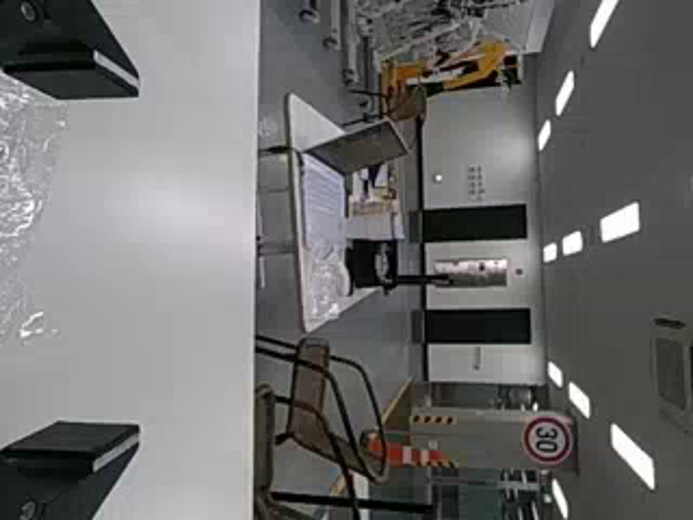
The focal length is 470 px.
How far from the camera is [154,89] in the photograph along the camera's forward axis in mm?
482

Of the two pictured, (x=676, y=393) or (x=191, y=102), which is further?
(x=676, y=393)

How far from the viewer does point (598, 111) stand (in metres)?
5.540

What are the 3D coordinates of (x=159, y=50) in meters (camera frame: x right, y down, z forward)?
(-0.194, -0.217, 0.490)

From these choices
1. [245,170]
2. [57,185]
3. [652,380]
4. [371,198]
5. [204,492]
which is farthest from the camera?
[652,380]

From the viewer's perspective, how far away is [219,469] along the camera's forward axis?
56.8 cm

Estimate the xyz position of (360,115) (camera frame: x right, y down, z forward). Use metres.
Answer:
(0.153, -1.546, 5.027)

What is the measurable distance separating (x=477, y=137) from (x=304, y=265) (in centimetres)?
898.5

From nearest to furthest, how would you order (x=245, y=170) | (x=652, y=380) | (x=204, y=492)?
(x=204, y=492) → (x=245, y=170) → (x=652, y=380)

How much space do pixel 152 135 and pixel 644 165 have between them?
15.874 feet

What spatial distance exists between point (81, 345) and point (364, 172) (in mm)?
1559

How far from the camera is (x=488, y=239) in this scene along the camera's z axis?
30.818 feet

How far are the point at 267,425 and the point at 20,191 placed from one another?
1.464m

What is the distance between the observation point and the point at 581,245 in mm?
6551

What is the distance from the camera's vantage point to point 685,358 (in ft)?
11.399

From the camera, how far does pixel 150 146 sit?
471 mm

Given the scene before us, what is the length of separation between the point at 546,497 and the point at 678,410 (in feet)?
22.000

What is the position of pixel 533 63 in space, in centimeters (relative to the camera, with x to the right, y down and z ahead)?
(367.2, -384.9, 903.0)

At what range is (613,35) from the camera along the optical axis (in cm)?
493.5

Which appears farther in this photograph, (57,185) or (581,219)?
(581,219)

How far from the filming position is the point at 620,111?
4807mm

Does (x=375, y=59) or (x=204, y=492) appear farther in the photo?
(x=375, y=59)

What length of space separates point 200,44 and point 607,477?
6699 millimetres
